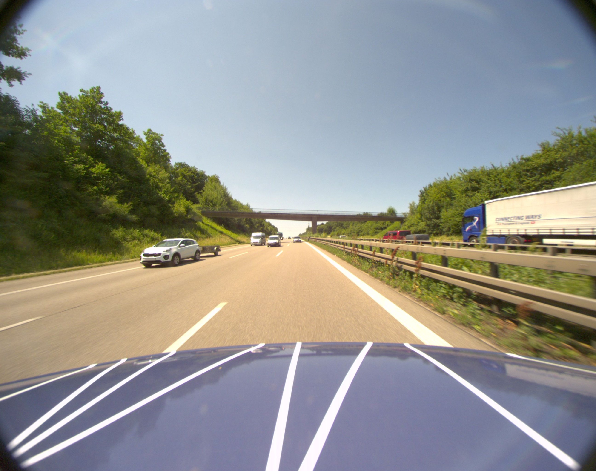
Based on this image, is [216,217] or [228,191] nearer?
[216,217]

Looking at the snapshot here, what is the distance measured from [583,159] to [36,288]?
137ft

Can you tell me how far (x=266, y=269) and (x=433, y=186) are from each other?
49.0 m

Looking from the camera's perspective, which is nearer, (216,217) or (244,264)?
(244,264)

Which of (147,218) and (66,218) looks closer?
(66,218)

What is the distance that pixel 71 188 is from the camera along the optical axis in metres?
20.3

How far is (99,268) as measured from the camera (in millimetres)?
13233

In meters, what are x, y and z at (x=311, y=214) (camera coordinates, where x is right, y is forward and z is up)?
(3.30, 55.33, 6.08)

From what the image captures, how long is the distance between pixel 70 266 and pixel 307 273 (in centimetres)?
1601

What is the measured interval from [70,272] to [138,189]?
71.8 ft

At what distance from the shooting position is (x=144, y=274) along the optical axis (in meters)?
10.6

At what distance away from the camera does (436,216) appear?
39899 mm

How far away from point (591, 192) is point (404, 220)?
2024 inches

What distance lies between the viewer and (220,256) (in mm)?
19008

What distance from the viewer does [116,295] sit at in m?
6.55

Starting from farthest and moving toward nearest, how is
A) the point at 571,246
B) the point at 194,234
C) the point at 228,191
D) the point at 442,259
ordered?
the point at 228,191, the point at 194,234, the point at 571,246, the point at 442,259

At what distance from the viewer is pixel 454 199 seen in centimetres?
3913

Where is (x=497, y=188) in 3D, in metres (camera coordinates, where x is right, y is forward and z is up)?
(28.07, 29.71, 6.95)

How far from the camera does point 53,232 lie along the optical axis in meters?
16.0

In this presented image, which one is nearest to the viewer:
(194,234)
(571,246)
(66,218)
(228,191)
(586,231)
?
(586,231)

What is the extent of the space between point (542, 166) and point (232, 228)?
66.3 metres

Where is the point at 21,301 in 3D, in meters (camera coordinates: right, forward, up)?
(-8.41, 6.34, -1.92)

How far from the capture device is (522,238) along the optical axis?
15.3 meters
